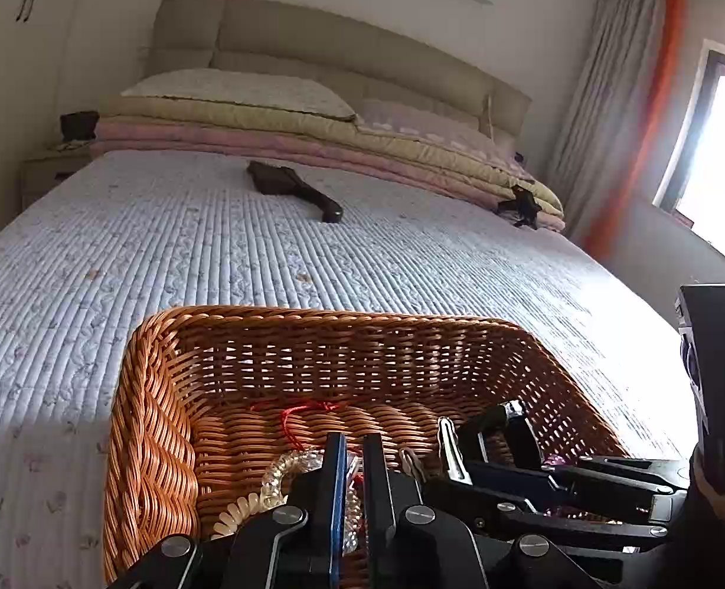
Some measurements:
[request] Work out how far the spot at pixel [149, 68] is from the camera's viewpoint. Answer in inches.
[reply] 43.5 inches
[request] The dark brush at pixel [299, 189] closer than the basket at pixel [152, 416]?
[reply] No
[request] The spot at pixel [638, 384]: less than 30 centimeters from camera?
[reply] No
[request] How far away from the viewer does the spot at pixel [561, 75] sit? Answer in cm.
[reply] 174.9 centimeters
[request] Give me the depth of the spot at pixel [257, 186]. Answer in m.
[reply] 0.659 meters
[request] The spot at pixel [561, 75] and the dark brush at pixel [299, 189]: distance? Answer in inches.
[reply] 84.0 inches
